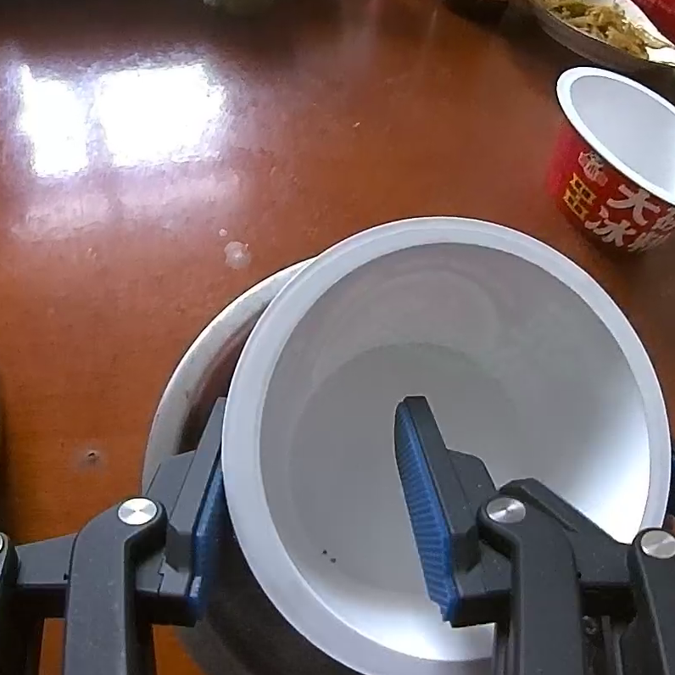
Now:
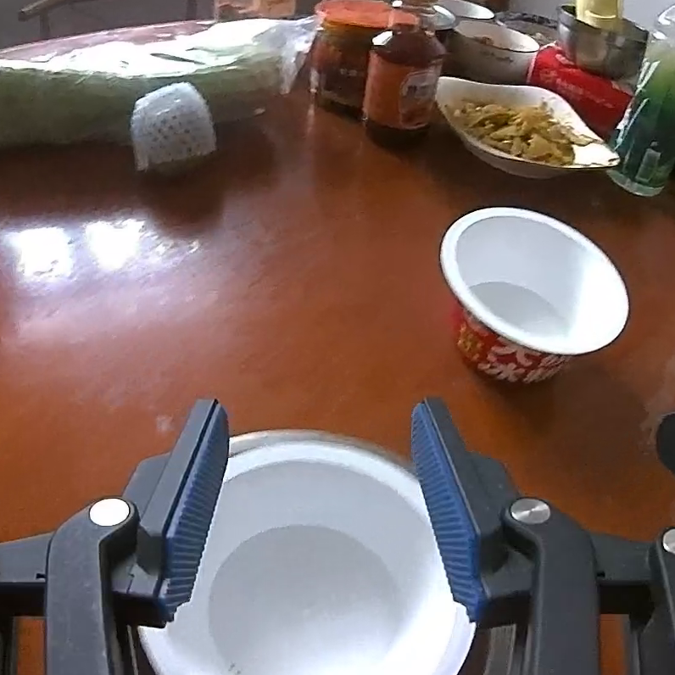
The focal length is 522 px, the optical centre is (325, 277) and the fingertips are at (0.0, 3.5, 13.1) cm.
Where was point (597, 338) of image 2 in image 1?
out of view
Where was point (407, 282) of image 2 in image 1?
[492, 143]
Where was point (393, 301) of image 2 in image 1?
[480, 158]
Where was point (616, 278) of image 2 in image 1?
out of view
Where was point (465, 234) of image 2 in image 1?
[575, 84]
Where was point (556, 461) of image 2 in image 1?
[658, 338]
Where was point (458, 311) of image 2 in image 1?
[570, 159]
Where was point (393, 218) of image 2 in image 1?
[472, 84]
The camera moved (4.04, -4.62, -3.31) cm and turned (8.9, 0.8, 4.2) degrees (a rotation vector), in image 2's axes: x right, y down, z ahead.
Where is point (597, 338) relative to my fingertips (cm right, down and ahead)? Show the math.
Match in image 1: out of view, so can't triangulate
Depth ~ 23.3 cm
Right of the camera ~ 13.5 cm
Down from the camera ~ 3.0 cm
From the fingertips = (right, down, depth) - fingertips = (13.5, 3.0, 23.3) - (0.0, 3.5, 13.1) = (13.5, -0.5, 10.2) cm
If I closed now, would that point be between the fingertips? no
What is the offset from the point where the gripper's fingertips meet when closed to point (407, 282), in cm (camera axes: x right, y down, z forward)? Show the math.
Match in image 1: (492, 143)
Lens distortion: too large to triangulate
Depth ~ 32.6 cm
Right of the camera = (x - centre x) * depth / focal length = (407 - 325) * 32.6 / 522 = 5.1 cm
Down from the camera = (y - centre y) * depth / focal length = (282 - 277) * 32.6 / 522 = 0.3 cm
From the fingertips = (right, down, depth) - fingertips = (5.1, 0.3, 32.6) - (0.0, 3.5, 13.1) = (5.1, -3.2, 19.5) cm
If I closed now, would that point be between the fingertips? no
